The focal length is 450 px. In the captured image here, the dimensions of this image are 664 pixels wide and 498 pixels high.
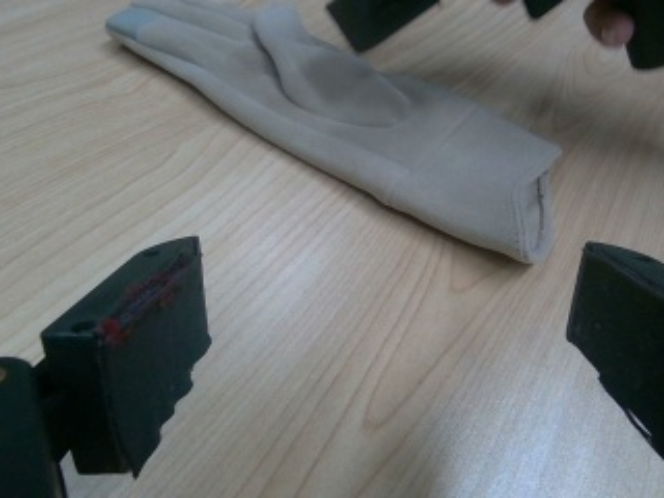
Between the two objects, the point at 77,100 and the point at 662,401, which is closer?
the point at 662,401

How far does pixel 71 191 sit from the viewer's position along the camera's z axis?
176mm

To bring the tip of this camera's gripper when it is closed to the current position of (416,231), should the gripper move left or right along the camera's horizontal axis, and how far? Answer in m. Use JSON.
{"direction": "right", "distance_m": 0.020}

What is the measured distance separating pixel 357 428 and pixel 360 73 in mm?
159

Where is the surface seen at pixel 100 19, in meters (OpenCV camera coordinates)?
(-0.133, -0.132, 0.263)

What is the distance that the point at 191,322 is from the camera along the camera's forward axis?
87mm

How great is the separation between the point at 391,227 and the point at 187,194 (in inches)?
3.22

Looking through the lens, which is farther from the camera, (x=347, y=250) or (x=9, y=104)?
(x=9, y=104)

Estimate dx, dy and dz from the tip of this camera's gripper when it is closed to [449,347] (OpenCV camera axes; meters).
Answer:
(0.025, 0.025, 0.033)

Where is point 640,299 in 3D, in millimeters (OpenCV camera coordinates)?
(53, 9, 75)

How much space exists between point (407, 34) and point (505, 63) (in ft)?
0.208

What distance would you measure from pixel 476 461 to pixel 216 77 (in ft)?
0.644

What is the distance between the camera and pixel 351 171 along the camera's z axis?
18.8cm

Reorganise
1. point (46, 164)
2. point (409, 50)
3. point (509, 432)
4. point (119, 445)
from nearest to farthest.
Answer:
point (119, 445) < point (509, 432) < point (46, 164) < point (409, 50)

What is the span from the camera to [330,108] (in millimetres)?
211

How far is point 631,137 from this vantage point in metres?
0.233

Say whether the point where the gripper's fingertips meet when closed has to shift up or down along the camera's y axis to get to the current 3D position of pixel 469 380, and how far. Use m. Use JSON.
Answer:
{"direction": "down", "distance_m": 0.034}

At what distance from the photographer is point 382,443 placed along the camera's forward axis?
126mm

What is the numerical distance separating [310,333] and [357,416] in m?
0.030

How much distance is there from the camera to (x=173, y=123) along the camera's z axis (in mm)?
208

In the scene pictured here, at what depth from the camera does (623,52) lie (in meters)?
0.295

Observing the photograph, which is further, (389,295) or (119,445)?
(389,295)

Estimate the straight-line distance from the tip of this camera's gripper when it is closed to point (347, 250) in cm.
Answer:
5.7

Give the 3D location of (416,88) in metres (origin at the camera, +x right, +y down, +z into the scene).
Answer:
(0.042, -0.080, 0.224)

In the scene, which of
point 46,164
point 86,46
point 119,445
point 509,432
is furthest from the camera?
point 86,46

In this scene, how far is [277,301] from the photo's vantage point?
0.152 metres

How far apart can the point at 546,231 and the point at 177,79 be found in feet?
0.622
